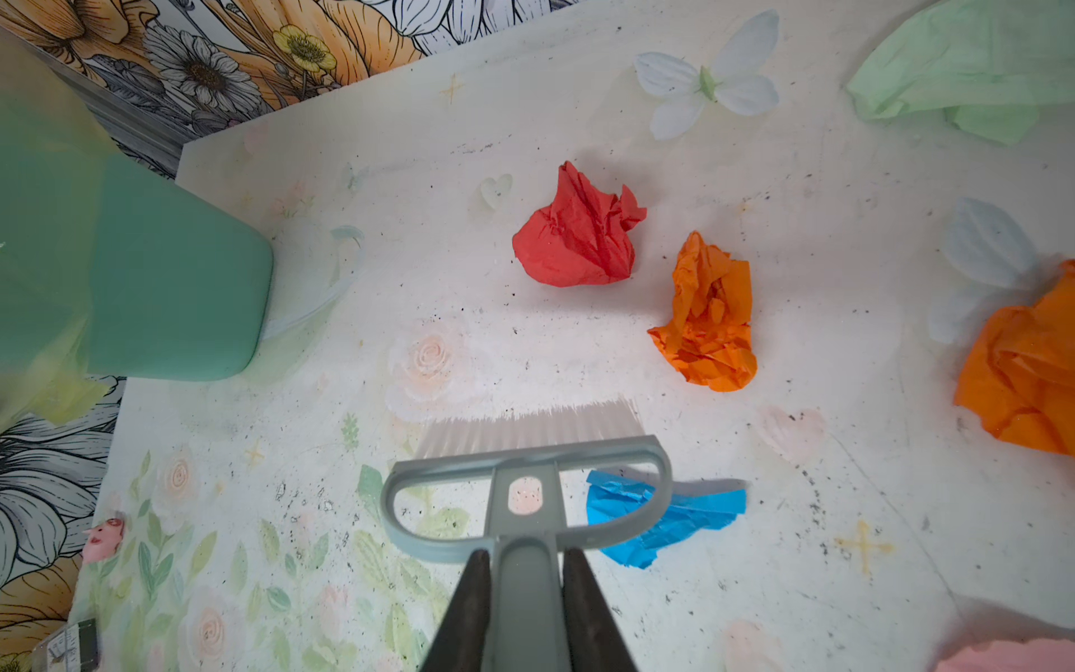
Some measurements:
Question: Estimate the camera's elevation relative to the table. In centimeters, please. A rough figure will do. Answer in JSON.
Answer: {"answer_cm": 28}

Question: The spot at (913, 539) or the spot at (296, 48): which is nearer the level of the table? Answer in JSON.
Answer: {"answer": "spot at (913, 539)"}

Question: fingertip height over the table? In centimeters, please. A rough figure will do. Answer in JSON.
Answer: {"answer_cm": 19}

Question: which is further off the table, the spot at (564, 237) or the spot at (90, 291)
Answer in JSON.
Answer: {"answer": "spot at (90, 291)"}

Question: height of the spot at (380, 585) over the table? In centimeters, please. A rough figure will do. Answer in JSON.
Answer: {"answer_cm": 0}

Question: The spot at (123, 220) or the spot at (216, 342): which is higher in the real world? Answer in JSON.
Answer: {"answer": "spot at (123, 220)"}

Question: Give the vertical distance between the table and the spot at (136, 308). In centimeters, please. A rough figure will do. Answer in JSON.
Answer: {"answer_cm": 12}

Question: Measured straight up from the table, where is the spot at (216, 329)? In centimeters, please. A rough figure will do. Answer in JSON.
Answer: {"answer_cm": 5}

